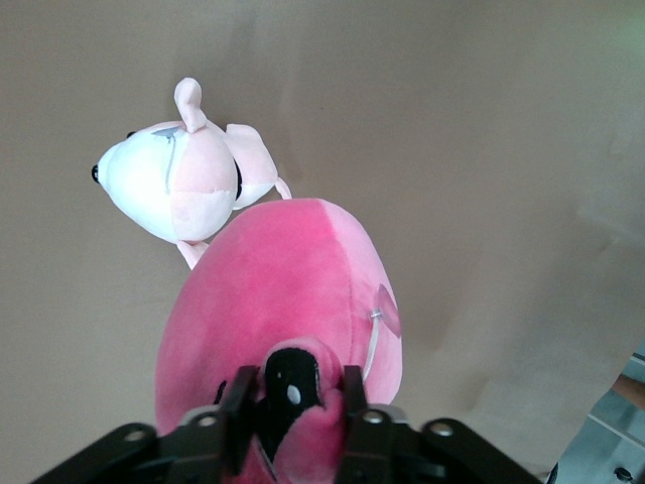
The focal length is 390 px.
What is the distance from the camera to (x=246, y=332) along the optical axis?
16.7 cm

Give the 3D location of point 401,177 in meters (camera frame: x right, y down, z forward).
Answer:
(0.098, -0.084, 0.500)

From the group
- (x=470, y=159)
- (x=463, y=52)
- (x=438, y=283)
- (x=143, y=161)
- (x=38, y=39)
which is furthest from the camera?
(x=438, y=283)

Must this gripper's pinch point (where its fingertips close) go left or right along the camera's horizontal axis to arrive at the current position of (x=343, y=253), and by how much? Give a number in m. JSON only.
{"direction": "right", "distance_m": 0.019}

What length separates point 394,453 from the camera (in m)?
0.102

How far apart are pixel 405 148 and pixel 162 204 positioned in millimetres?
306

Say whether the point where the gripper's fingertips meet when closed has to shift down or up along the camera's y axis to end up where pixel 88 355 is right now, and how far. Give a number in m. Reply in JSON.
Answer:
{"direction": "down", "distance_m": 0.090}

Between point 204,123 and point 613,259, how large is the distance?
24.15 inches

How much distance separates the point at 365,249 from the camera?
0.637 feet

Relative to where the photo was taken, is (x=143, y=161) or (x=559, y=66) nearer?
(x=143, y=161)

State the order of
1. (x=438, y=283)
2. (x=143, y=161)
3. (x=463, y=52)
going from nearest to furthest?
(x=143, y=161) < (x=463, y=52) < (x=438, y=283)

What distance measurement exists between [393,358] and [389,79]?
0.376m

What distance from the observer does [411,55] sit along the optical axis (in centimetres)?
45.2

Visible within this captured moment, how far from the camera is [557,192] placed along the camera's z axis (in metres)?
0.537

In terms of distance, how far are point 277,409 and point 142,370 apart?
48.0 centimetres

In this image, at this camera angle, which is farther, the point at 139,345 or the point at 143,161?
the point at 139,345

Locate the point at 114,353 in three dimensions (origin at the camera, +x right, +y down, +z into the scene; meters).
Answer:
(-0.284, 0.148, 0.521)

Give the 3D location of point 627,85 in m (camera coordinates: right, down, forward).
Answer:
(0.391, -0.205, 0.500)

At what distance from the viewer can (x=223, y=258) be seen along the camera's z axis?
19.4 cm

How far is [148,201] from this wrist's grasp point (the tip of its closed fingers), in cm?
21.1

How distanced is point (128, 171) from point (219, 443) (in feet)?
0.843

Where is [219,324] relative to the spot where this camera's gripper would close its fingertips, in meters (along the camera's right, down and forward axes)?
(-0.036, -0.024, 0.009)

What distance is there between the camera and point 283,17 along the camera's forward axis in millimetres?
421

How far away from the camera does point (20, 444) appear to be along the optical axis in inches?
21.42

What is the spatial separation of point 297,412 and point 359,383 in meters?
0.025

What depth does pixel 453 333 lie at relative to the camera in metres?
0.591
